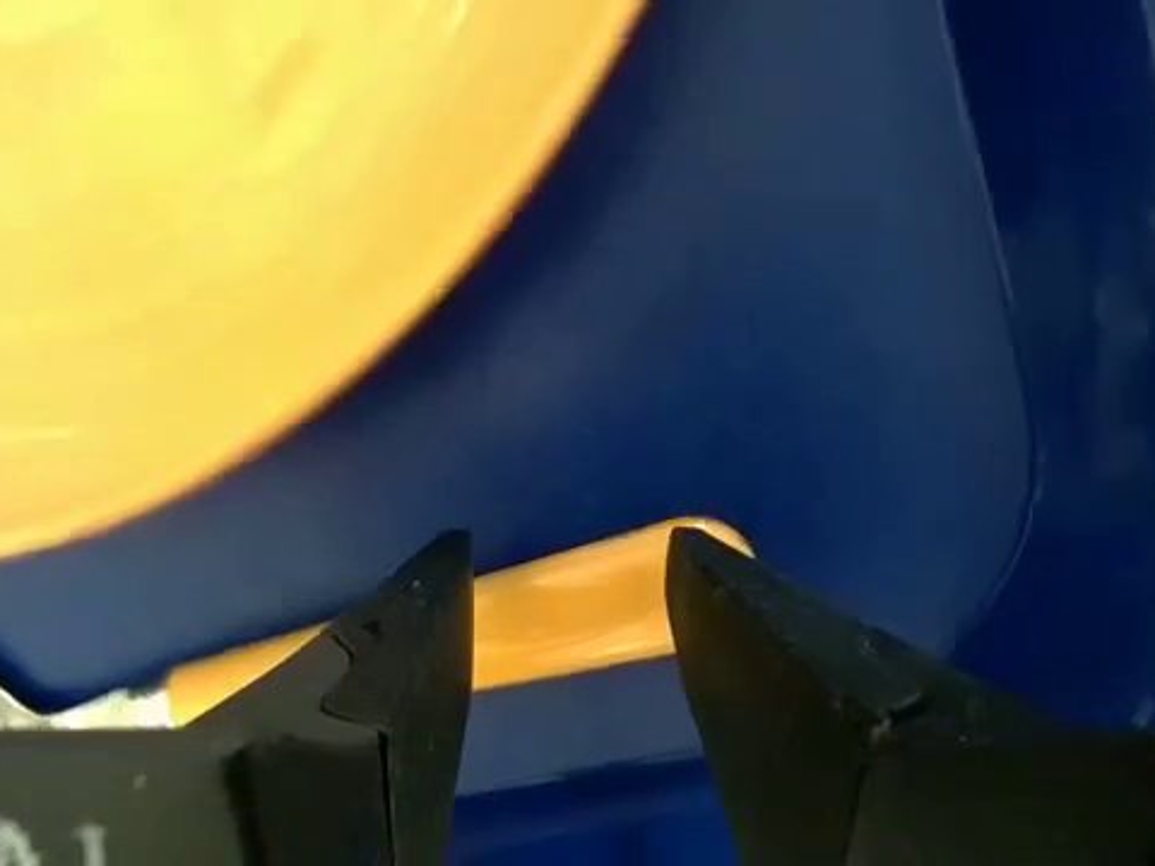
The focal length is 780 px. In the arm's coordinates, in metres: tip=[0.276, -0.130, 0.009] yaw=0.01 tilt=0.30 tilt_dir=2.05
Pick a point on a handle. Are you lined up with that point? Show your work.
Handle: at (571, 617)
Where the gripper would land: (580, 534)
Gap right in the picture ≈ -0.001 m
Gap up in the picture ≈ -0.015 m
Picture right, in the arm's axes = (cos(yaw), sin(yaw)) = (cos(0.01), sin(0.01)) = (1.000, 0.010)
Picture up, in the arm's axes = (-sin(yaw), cos(yaw)) = (-0.010, 1.000)
Move = gap right × picture right + gap up × picture up = -0.001 × (1.000, 0.010) + (-0.015) × (-0.010, 1.000) = (-0.001, -0.015) m
Target = tip + move = (0.276, -0.130) + (-0.001, -0.015) = (0.275, -0.145) m
Distance to move = √((-0.001)² + (-0.015)²) = 0.015 m
Lined up (within 0.02 m)? 0.015 < 0.02, so yes
